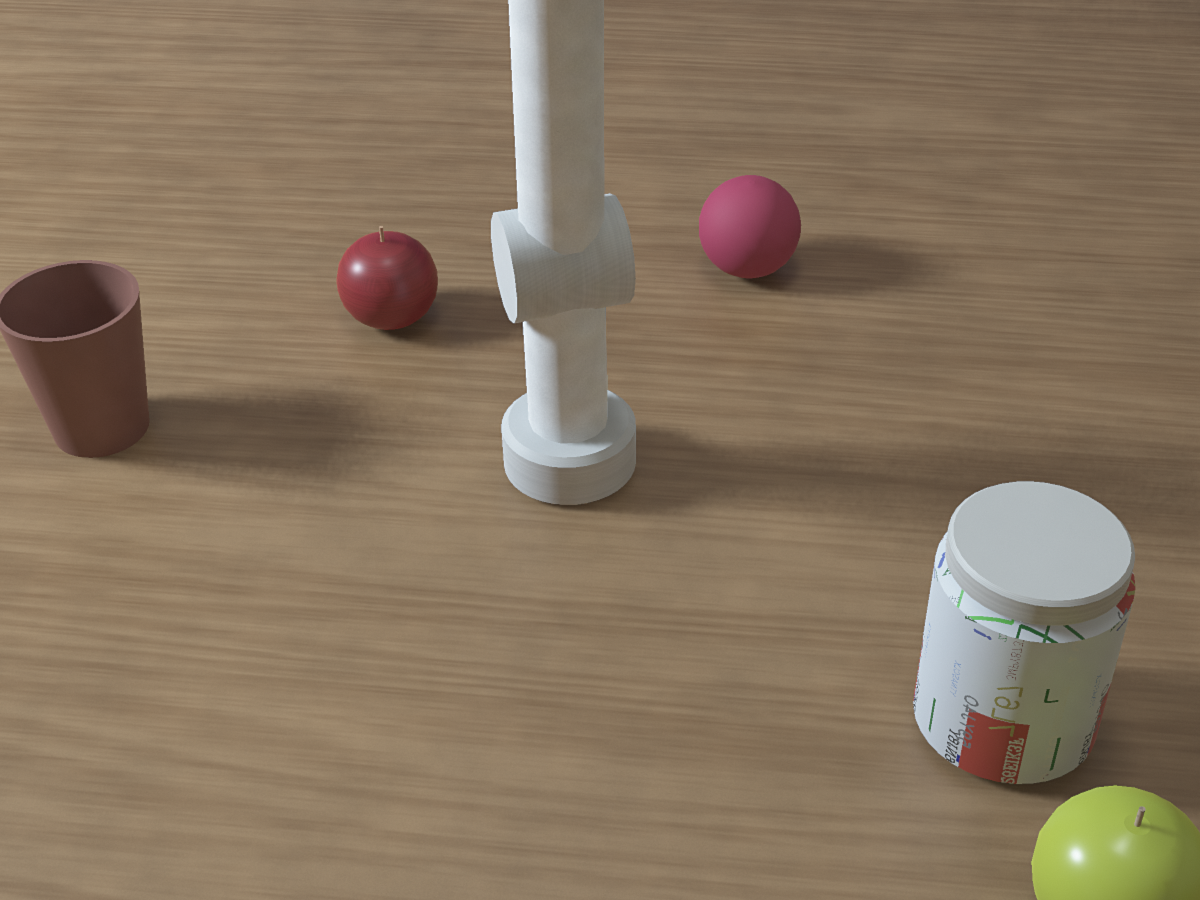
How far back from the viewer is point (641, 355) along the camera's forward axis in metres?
1.022

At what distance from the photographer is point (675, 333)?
103.9 centimetres

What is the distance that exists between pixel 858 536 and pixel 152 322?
0.478 metres

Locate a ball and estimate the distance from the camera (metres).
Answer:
[749, 226], 1.038 metres

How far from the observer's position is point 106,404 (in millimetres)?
930

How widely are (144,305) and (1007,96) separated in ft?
2.191

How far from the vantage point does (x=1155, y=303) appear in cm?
105.5

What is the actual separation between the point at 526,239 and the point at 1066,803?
0.368m

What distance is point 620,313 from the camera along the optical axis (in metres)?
1.057

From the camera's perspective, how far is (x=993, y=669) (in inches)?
28.11

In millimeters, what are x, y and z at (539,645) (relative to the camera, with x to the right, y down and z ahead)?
(-31, 99, 835)

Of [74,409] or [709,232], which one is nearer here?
[74,409]

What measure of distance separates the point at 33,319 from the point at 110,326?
0.251 feet

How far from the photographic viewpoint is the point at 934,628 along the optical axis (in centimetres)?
73.9

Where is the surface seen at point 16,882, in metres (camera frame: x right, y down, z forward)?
(-0.259, 0.192, 0.730)

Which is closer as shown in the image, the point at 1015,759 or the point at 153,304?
the point at 1015,759

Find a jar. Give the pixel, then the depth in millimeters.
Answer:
[1023,631], 697 millimeters

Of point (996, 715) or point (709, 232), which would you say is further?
point (709, 232)

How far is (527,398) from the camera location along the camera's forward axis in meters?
0.909
